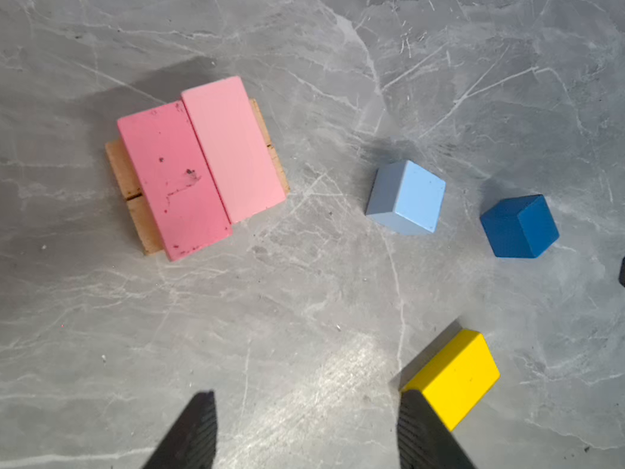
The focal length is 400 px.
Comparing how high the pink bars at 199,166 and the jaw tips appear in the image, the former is higher.
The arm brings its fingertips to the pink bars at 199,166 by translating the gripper 5 centimetres left, 2 centimetres up and 10 centimetres forward.
